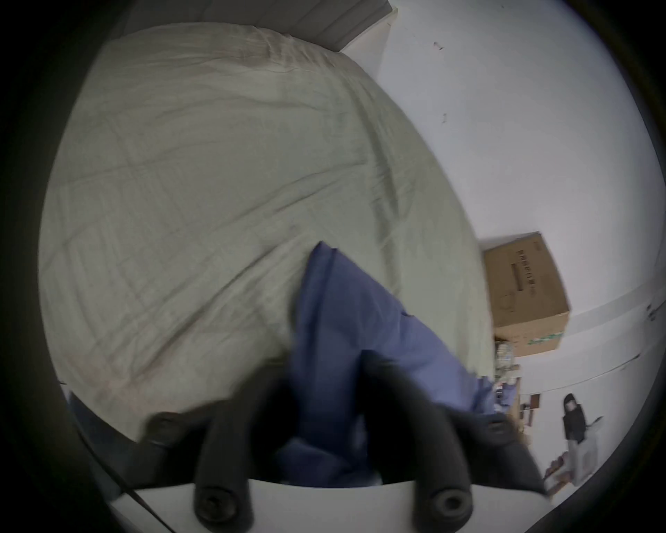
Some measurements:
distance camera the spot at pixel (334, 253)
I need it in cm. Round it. 14
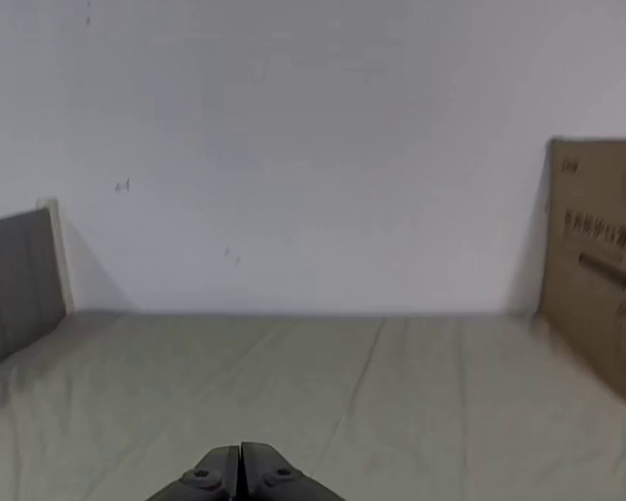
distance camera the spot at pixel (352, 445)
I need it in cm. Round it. 60
